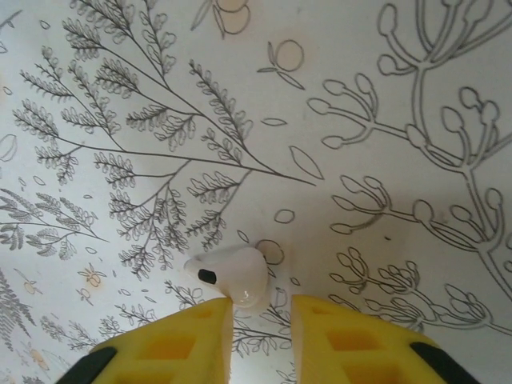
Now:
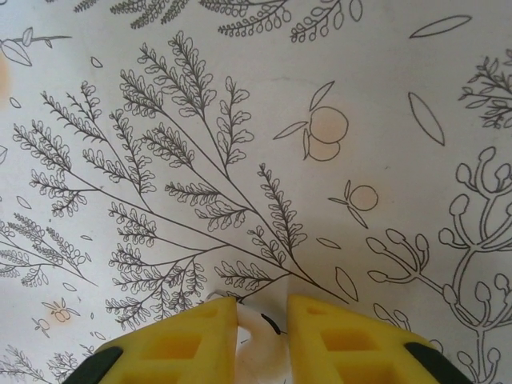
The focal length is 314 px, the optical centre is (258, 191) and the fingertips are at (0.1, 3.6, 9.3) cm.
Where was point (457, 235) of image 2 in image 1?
[398, 59]
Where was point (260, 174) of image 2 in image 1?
[192, 72]
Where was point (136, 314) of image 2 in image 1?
[144, 261]
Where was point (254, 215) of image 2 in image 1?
[201, 118]
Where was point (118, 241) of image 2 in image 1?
[109, 190]
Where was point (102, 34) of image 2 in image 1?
out of view
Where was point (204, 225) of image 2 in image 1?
[166, 146]
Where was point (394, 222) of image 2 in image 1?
[327, 71]
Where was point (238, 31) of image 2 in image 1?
out of view
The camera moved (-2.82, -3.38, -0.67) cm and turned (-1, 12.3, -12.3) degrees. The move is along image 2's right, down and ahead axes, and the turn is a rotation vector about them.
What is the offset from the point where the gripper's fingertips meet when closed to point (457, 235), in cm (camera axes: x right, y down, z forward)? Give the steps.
Match in image 1: (398, 59)
Lens distortion: small
With the camera's turn undone = (398, 59) rotated by (1, -12.3, 12.3) degrees = (347, 87)
Parallax in y = 87 - 235 = -148 px
Pixels from centre = 87 - 191 = -104 px
Depth = (focal length * move down - pixels from centre * move ahead) / parallax = (314 * (-3.38) - (-104) * (-0.67)) / (-148) = (-1061.32 - 69.68) / (-148) = -1131 / (-148) = 7.6 cm
Right of the camera = (x - centre x) * depth / focal length = (457 - 258) * 7.6 / 314 = 4.8 cm
Down from the camera = (y - centre y) * depth / focal length = (235 - 191) * 7.6 / 314 = 1.1 cm
Offset = (right, down, depth) - fingertips = (4.8, 1.1, 7.6) - (0.1, 3.6, 9.3) = (4.7, -2.5, -1.7) cm
Between the fingers? no
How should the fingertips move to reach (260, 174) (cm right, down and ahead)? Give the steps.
Match in image 1: (192, 72)
Lens distortion: small
With the camera's turn undone = (192, 72) rotated by (1, -12.3, 12.3) degrees = (147, 38)
Parallax in y = 38 - 174 = -136 px
Pixels from centre = 38 - 191 = -153 px
Depth = (focal length * move down - pixels from centre * move ahead) / parallax = (314 * (-3.38) - (-153) * (-0.67)) / (-136) = (-1061.32 - 102.51) / (-136) = -1163.83 / (-136) = 8.6 cm
Right of the camera = (x - centre x) * depth / focal length = (260 - 258) * 8.6 / 314 = 0.1 cm
Down from the camera = (y - centre y) * depth / focal length = (174 - 191) * 8.6 / 314 = -0.5 cm
Offset = (right, down, depth) - fingertips = (0.1, -0.5, 8.6) - (0.1, 3.6, 9.3) = (0.0, -4.1, -0.7) cm
Between the fingers? no
